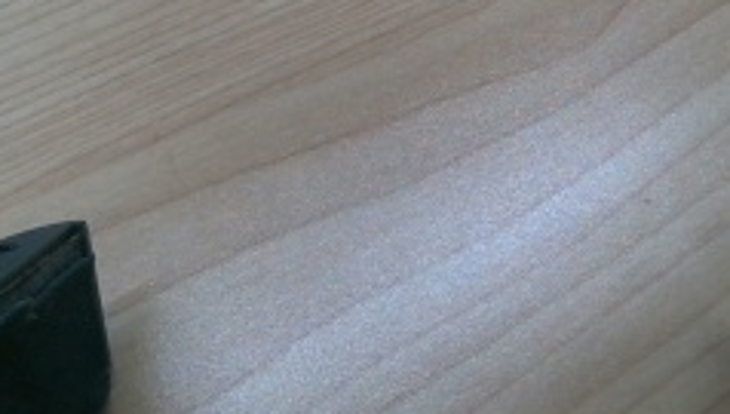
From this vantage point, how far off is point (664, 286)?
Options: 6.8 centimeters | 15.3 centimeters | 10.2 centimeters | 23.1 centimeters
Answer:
10.2 centimeters
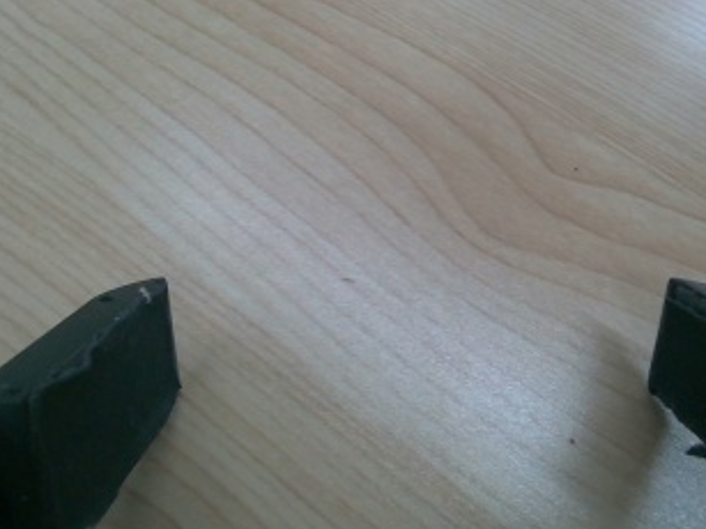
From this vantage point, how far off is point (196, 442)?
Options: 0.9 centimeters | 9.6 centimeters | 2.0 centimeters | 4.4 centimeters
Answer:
9.6 centimeters
